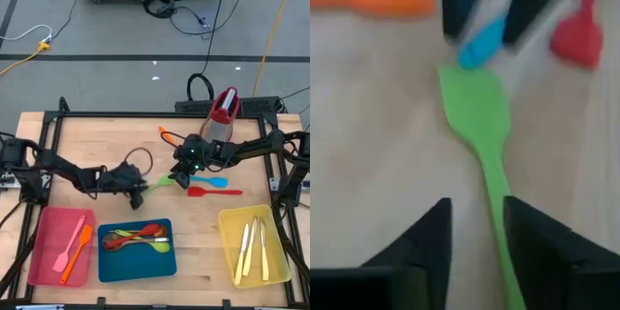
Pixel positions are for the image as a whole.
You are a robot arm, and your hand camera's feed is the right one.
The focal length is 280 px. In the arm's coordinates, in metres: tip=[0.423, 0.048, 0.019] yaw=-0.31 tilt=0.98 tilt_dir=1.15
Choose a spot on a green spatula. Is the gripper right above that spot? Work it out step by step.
Green spatula: at (478, 116)
Spot straight below the gripper: (461, 231)
Error right in the picture ≈ 0.011 m
Error up in the picture ≈ 0.069 m
Picture right, in the arm's axes = (cos(yaw), sin(yaw)) = (cos(-0.31), sin(-0.31)) = (0.952, -0.305)
Picture up, in the arm's axes = (-sin(yaw), cos(yaw)) = (0.305, 0.952)
Move = error right * picture right + error up * picture up = 0.011 * (0.952, -0.305) + 0.069 * (0.305, 0.952) = (0.032, 0.062) m
New position = tip + move = (0.423, 0.048) + (0.032, 0.062) = (0.455, 0.110) m
Distance to move = sqrt(0.032^2 + 0.062^2) = 0.070 m
Lined up (within 0.02 m)? 0.070 >= 0.02, so no
